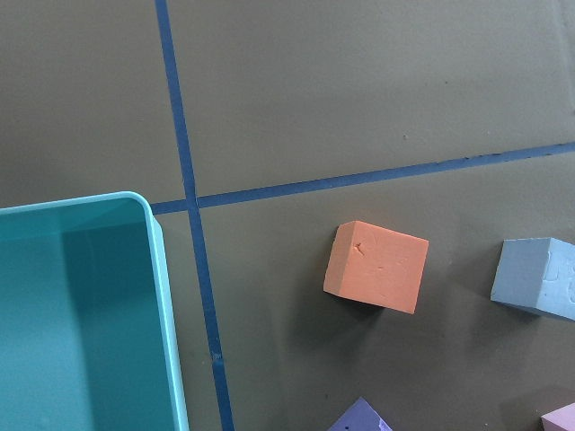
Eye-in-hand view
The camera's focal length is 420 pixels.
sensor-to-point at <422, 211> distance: 39.8 centimeters
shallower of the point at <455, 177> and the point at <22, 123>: the point at <22, 123>
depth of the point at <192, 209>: 36.6 centimeters
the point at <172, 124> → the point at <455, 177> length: 26.9 centimeters
